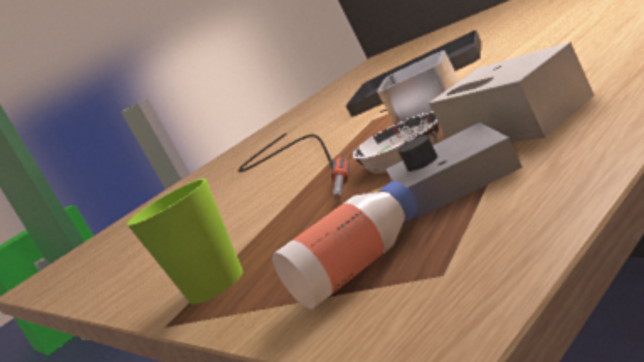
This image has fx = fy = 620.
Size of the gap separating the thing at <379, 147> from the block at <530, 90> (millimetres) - 26 mm
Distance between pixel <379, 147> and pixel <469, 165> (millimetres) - 237 mm
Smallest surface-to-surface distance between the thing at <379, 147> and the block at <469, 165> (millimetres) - 66 mm
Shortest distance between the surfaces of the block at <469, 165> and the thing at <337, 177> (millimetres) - 70 mm
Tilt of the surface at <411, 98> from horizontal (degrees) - 90°
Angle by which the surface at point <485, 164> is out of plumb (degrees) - 0°
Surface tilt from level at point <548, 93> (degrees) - 90°
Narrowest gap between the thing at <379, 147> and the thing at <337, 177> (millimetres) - 17 mm
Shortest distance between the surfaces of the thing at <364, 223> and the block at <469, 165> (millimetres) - 5 mm
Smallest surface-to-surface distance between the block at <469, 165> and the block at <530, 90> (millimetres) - 7 mm
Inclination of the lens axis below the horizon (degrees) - 13°
